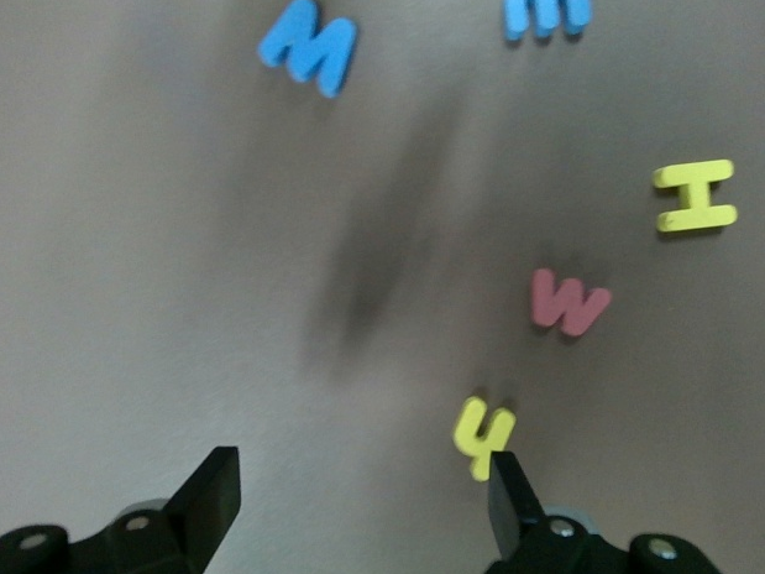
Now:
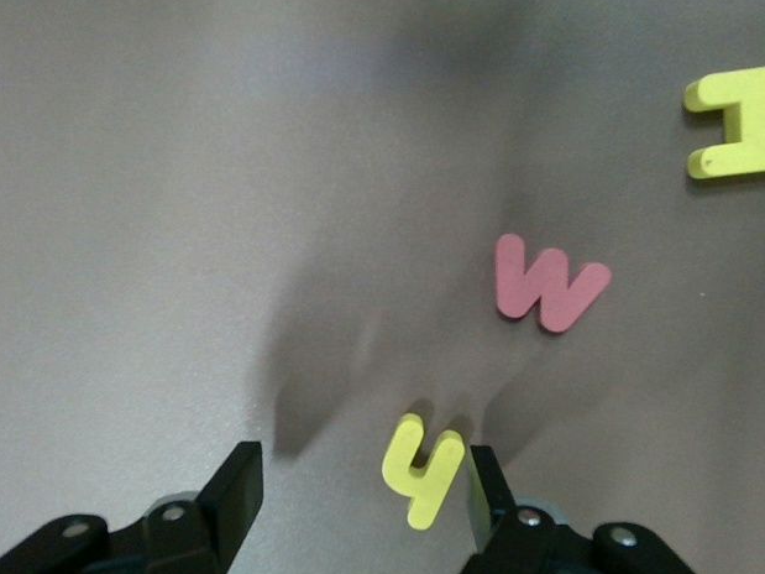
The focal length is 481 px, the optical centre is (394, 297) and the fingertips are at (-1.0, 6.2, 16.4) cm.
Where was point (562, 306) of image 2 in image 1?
[579, 317]
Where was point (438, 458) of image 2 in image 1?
[495, 427]
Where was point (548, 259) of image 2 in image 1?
[568, 285]
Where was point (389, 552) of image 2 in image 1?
[456, 502]
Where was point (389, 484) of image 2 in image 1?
[458, 447]
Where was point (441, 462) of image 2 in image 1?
[498, 430]
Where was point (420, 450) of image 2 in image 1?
[482, 422]
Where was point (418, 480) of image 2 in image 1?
[481, 443]
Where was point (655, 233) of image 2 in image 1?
[638, 267]
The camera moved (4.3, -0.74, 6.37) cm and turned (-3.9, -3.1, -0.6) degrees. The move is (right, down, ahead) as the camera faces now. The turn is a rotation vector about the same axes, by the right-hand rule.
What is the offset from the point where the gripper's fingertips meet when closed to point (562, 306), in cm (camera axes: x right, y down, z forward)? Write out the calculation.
In image 1: (579, 317)
Lens distortion: small
Corrected for the turn = (579, 317) rotated by (3.9, 3.1, 0.6) degrees = (609, 286)
Parallax in x = 609 - 562 = 47 px
Pixels from centre = 609 - 394 = 215 px
Depth = (focal length * move right - pixels from centre * move ahead) / parallax = (481 * 4.3 - 215 * 6.37) / 47 = (2068.3 - 1369.55) / 47 = 698.75 / 47 = 14.9 cm
Right of the camera = (x - centre x) * depth / focal length = (562 - 394) * 14.9 / 481 = 5.2 cm
Down from the camera = (y - centre y) * depth / focal length = (306 - 297) * 14.9 / 481 = 0.3 cm
From the fingertips = (right, down, depth) - fingertips = (5.2, 0.3, 14.9) - (-1.0, 6.2, 16.4) = (6.2, -5.9, -1.5) cm
Between the fingers? no
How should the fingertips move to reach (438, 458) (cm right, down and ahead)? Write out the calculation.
In image 1: (495, 427)
Lens distortion: small
Corrected for the turn = (495, 427) rotated by (3.9, 3.1, 0.6) degrees = (519, 395)
Parallax in x = 519 - 438 = 81 px
Pixels from centre = 519 - 394 = 125 px
Depth = (focal length * move right - pixels from centre * move ahead) / parallax = (481 * 4.3 - 125 * 6.37) / 81 = (2068.3 - 796.25) / 81 = 1272.05 / 81 = 15.7 cm
Right of the camera = (x - centre x) * depth / focal length = (438 - 394) * 15.7 / 481 = 1.4 cm
Down from the camera = (y - centre y) * depth / focal length = (458 - 297) * 15.7 / 481 = 5.3 cm
From the fingertips = (right, down, depth) - fingertips = (1.4, 5.3, 15.7) - (-1.0, 6.2, 16.4) = (2.4, -0.9, -0.7) cm
Between the fingers? maybe
